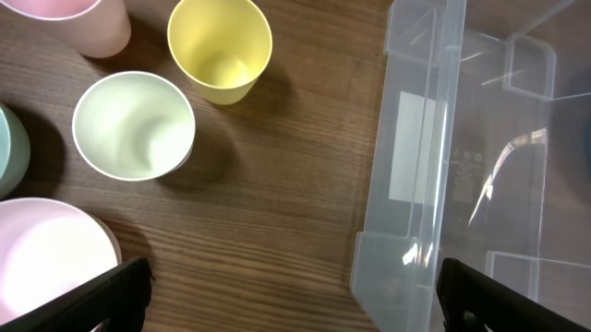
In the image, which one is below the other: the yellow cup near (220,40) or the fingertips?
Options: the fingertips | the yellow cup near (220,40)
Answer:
the fingertips
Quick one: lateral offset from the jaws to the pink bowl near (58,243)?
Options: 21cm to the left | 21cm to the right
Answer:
21cm to the left
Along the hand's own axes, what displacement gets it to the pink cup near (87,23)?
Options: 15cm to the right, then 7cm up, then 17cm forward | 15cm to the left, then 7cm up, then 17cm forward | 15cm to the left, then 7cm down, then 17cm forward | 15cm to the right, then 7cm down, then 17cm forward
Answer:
15cm to the left, then 7cm up, then 17cm forward
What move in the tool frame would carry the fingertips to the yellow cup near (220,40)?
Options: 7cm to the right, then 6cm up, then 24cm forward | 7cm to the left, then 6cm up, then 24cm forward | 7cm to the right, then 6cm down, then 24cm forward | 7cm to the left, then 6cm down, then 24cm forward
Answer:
7cm to the left, then 6cm up, then 24cm forward
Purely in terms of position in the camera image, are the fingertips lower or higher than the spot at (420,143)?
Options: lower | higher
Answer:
lower
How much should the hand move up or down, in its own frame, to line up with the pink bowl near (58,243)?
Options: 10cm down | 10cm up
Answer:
10cm down
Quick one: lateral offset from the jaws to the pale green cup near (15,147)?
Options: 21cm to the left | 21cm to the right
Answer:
21cm to the left
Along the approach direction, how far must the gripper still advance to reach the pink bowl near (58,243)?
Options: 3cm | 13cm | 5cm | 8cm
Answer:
13cm
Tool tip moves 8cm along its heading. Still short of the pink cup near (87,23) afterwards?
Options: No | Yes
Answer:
Yes
